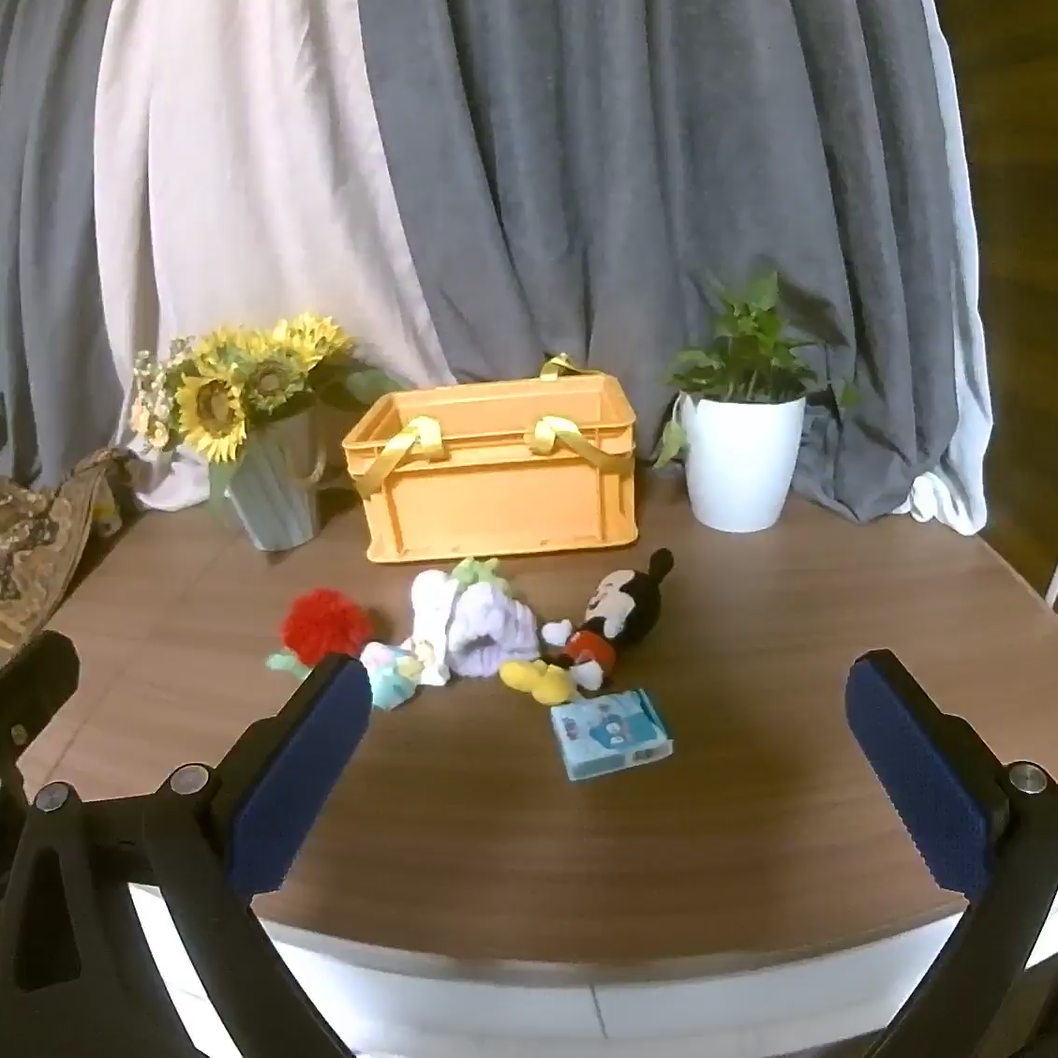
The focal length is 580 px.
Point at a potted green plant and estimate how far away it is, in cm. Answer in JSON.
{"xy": [741, 404], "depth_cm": 59.6}
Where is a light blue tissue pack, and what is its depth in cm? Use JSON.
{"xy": [606, 734], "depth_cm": 35.0}
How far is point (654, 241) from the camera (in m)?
0.607
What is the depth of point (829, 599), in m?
0.515
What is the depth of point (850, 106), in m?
0.463
